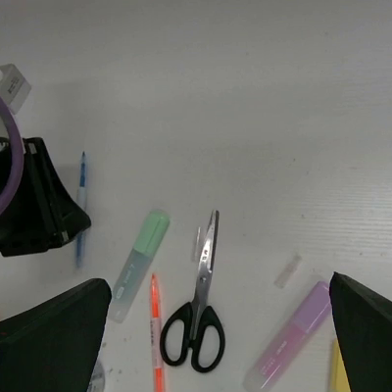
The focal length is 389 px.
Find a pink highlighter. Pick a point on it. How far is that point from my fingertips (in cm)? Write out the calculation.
Where the fingertips would meet: pixel (218, 284), depth ≈ 14.9 cm
Pink highlighter: pixel (294, 335), depth ≈ 34.1 cm
Forward = object depth - fingertip depth = 34.1 - 14.9 = 19.2 cm
Right of the fingertips ≈ 6.0 cm
Down from the fingertips ≈ 7.0 cm
Straight-line distance = sqrt(forward^2 + right^2 + down^2) = sqrt(19.2^2 + 6.0^2 + 7.0^2) = 21.3 cm
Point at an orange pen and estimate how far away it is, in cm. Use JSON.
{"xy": [157, 344], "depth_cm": 37.9}
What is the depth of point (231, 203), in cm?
39.4
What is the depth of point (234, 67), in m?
0.427
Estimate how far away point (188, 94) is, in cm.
43.5
